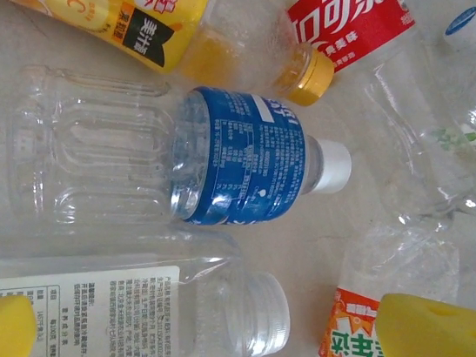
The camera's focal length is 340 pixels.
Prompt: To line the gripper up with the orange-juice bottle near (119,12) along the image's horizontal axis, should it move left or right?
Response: left

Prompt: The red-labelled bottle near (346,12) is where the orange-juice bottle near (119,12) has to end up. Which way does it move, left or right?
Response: right

